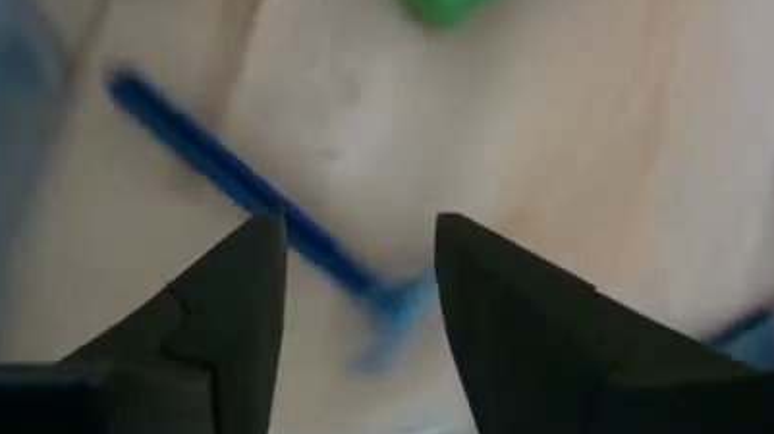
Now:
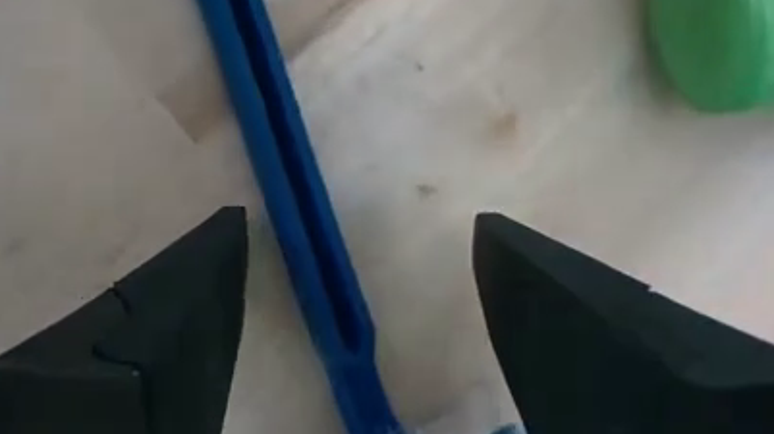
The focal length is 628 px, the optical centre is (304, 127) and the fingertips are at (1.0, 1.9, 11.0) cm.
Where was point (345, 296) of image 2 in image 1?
[311, 232]
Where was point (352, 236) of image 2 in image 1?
[300, 196]
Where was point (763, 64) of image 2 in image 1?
out of view
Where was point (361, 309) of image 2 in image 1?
[323, 234]
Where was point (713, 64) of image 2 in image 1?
[430, 3]
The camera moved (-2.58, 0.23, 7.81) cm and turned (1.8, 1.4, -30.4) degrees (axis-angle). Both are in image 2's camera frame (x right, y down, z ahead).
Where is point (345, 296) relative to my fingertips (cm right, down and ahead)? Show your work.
Same point in image 1: (311, 232)
Lens distortion: small
Corrected for the turn = (311, 232) rotated by (-1.8, -1.4, 30.4) degrees = (237, 237)
Parallax in x = 237 - 345 = -108 px
Pixels from centre = 237 - 304 = -67 px
Depth = (focal length * move right - pixels from centre * move ahead) / parallax = (628 * (-2.58) - (-67) * 7.81) / (-108) = (-1620.24 - (-523.27)) / (-108) = -1096.97 / (-108) = 10.2 cm
Right of the camera = (x - centre x) * depth / focal length = (345 - 304) * 10.2 / 628 = 0.7 cm
Down from the camera = (y - centre y) * depth / focal length = (296 - 127) * 10.2 / 628 = 2.7 cm
Offset = (right, down, depth) - fingertips = (0.7, 2.7, 10.2) - (1.0, 1.9, 11.0) = (-0.3, 0.8, -0.8) cm
Is that point where the fingertips would close? yes
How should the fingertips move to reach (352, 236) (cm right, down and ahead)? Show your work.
Same point in image 1: (300, 196)
Lens distortion: small
Corrected for the turn = (300, 196) rotated by (-1.8, -1.4, 30.4) degrees = (246, 200)
Parallax in x = 246 - 352 = -106 px
Pixels from centre = 246 - 304 = -58 px
Depth = (focal length * move right - pixels from centre * move ahead) / parallax = (628 * (-2.58) - (-58) * 7.81) / (-106) = (-1620.24 - (-452.98)) / (-106) = -1167.26 / (-106) = 11.0 cm
Right of the camera = (x - centre x) * depth / focal length = (352 - 304) * 11.0 / 628 = 0.8 cm
Down from the camera = (y - centre y) * depth / focal length = (236 - 127) * 11.0 / 628 = 1.9 cm
Offset = (right, down, depth) - fingertips = (0.8, 1.9, 11.0) - (1.0, 1.9, 11.0) = (-0.2, 0.0, 0.0) cm
Is that point where the fingertips would close? yes
